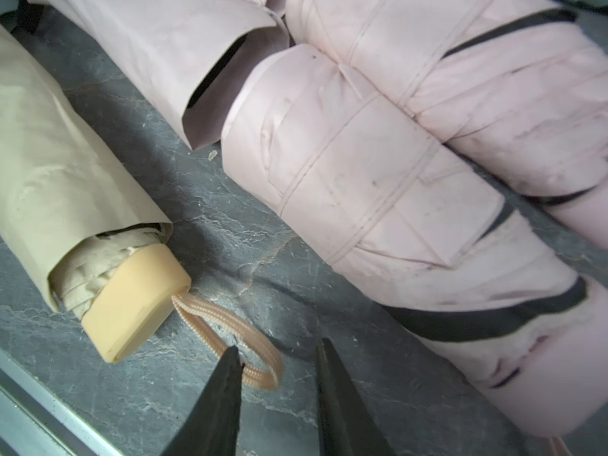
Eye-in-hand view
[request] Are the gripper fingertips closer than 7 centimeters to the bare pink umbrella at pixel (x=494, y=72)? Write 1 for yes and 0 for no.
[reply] 0
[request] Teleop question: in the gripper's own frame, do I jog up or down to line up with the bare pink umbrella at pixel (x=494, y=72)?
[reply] up
